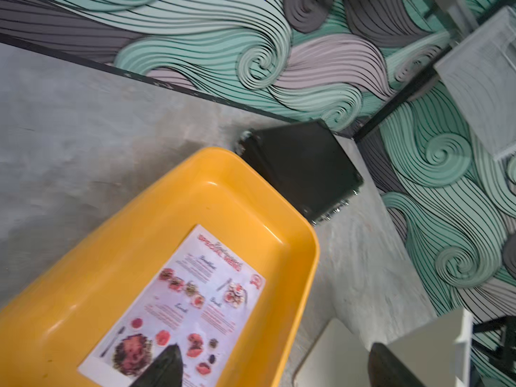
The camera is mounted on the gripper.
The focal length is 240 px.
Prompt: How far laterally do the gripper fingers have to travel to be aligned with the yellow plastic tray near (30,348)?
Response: Left: 23.5 cm

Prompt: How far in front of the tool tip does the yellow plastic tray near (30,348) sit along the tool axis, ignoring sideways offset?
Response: 8.8 cm

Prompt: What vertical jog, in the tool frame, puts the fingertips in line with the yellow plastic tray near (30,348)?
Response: Down: 12.1 cm

